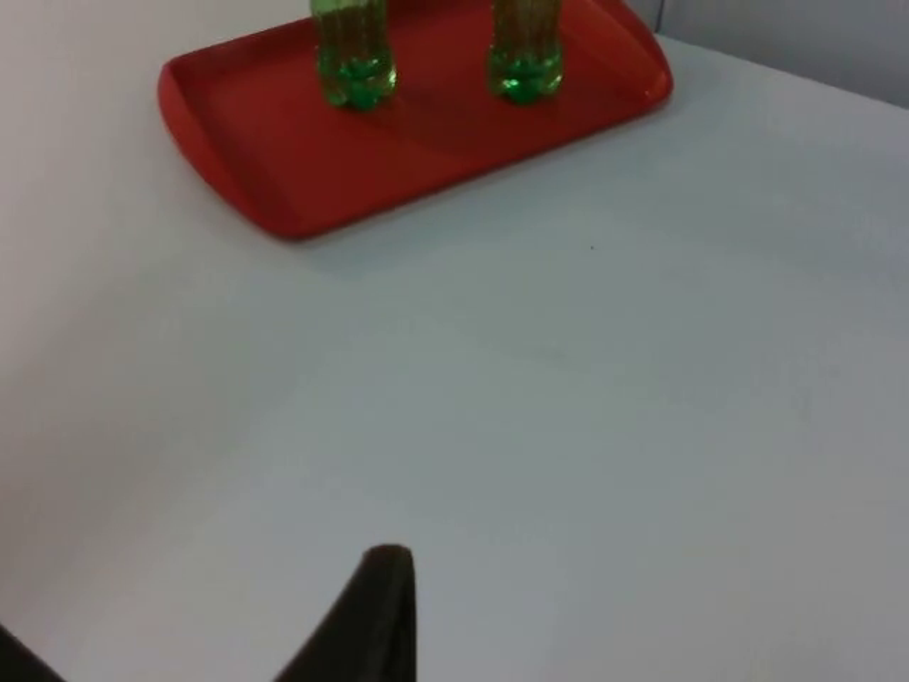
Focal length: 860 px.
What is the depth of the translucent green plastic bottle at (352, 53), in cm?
66.9
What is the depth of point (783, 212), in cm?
59.6
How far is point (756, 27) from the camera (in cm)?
73.4
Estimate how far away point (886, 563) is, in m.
0.421
